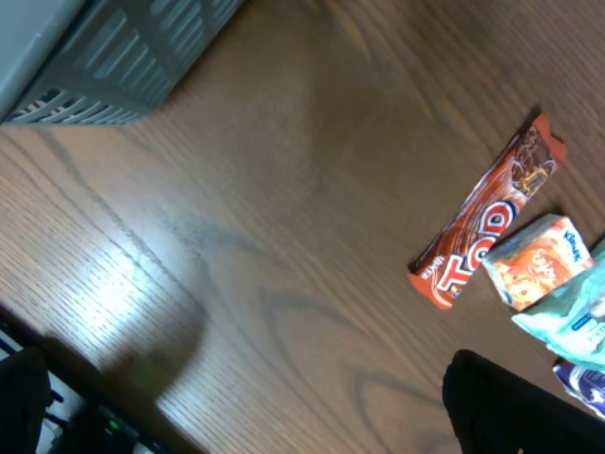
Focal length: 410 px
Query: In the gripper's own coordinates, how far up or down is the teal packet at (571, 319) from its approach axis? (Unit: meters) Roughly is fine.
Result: 0.15m down
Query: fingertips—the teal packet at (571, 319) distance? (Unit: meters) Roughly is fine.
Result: roughly 0.37m
